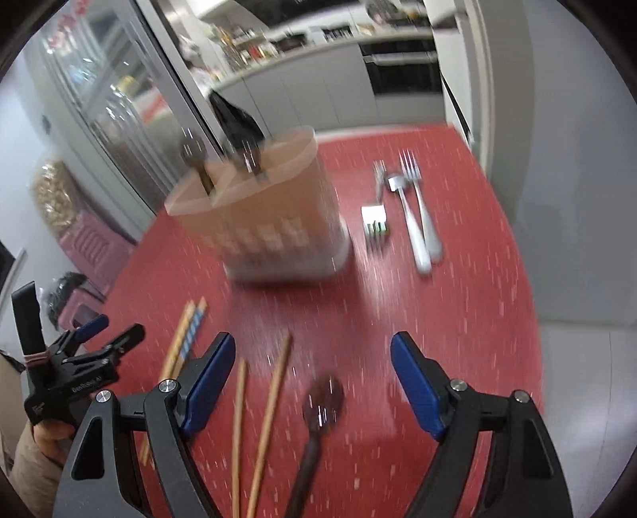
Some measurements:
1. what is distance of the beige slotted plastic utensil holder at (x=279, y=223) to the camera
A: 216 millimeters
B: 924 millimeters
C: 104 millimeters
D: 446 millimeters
A: 216 millimeters
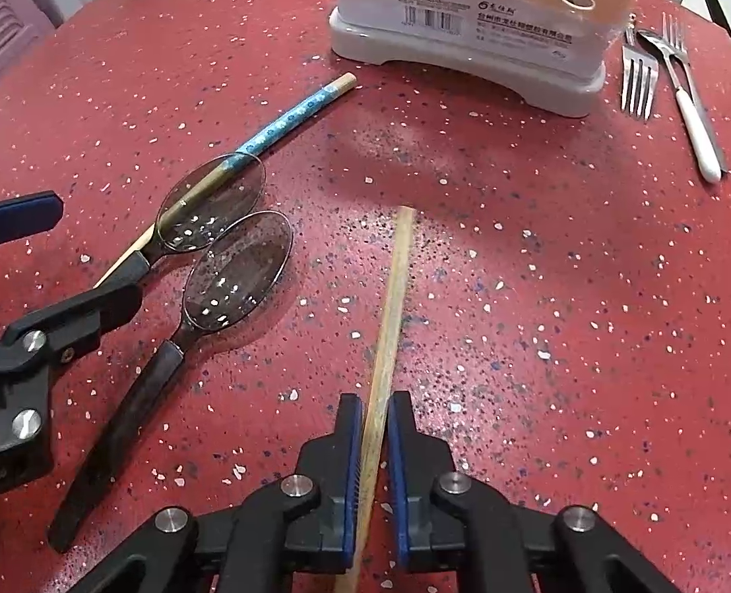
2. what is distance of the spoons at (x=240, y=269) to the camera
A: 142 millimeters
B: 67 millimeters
A: 142 millimeters
